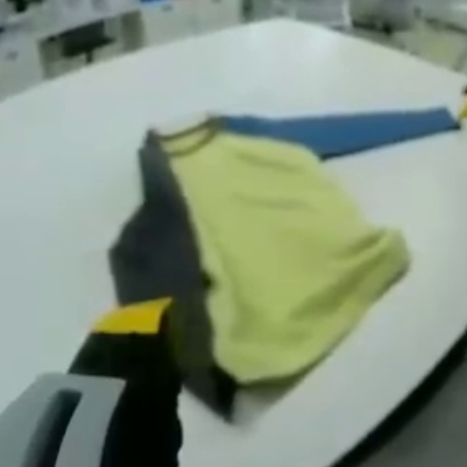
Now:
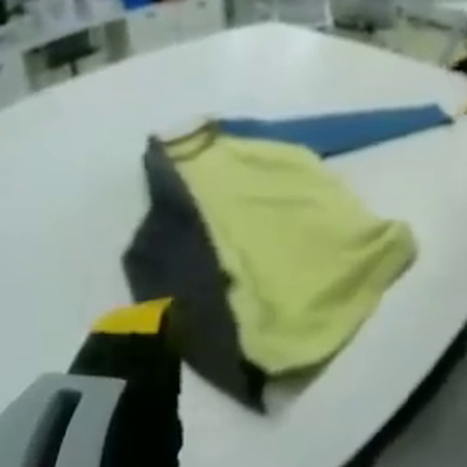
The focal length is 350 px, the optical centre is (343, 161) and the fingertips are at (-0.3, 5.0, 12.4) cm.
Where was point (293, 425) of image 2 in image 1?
[263, 435]
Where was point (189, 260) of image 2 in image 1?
[174, 260]
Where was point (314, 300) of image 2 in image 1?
[298, 307]
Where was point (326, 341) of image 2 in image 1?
[306, 351]
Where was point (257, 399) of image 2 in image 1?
[227, 407]
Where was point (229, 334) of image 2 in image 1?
[203, 339]
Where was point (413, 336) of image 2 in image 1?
[399, 351]
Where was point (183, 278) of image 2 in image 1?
[167, 278]
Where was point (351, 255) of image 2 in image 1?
[339, 263]
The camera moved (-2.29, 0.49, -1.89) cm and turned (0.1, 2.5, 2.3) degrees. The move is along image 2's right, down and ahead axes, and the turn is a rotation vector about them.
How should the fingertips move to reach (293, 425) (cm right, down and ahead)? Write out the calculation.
Same point in image 1: (263, 435)
Lens distortion: too large to triangulate
Estimated depth ≈ 22.1 cm
Right of the camera ≈ -4.0 cm
Down from the camera ≈ 21.3 cm
Offset = (right, down, depth) − fingertips = (-4.0, 21.3, 22.1) − (-0.3, 5.0, 12.4) = (-3.7, 16.3, 9.7) cm
Between the fingers? no
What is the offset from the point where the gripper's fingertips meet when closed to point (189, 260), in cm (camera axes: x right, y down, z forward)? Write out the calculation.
Same point in image 1: (174, 260)
Lens distortion: too large to triangulate
Estimated depth ≈ 33.2 cm
Right of the camera ≈ -16.1 cm
Down from the camera ≈ 10.4 cm
Offset = (right, down, depth) − fingertips = (-16.1, 10.4, 33.2) − (-0.3, 5.0, 12.4) = (-15.8, 5.4, 20.8) cm
Between the fingers? no
